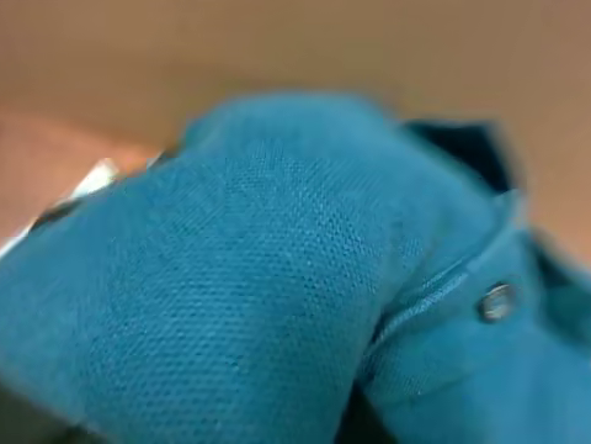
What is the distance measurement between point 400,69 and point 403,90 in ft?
0.042

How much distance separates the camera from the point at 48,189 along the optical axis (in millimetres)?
296

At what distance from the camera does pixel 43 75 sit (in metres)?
0.276

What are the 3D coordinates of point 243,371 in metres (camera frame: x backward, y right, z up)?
(-0.061, -0.008, -0.023)

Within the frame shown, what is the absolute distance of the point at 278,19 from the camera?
195mm

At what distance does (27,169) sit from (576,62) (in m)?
0.349

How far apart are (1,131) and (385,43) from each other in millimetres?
294

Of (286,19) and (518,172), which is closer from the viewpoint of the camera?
(286,19)

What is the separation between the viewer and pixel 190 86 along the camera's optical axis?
9.89 inches

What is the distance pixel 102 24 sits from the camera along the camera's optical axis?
0.743 feet

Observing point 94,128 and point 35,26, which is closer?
point 35,26

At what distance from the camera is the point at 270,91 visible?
0.237 meters

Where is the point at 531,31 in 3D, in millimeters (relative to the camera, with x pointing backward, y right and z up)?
(-169, 102, 82)

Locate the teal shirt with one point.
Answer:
(280, 271)

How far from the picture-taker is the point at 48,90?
289 mm

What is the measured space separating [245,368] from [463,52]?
182 mm

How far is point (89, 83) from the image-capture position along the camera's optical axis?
27.2 centimetres

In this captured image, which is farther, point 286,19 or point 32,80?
point 32,80
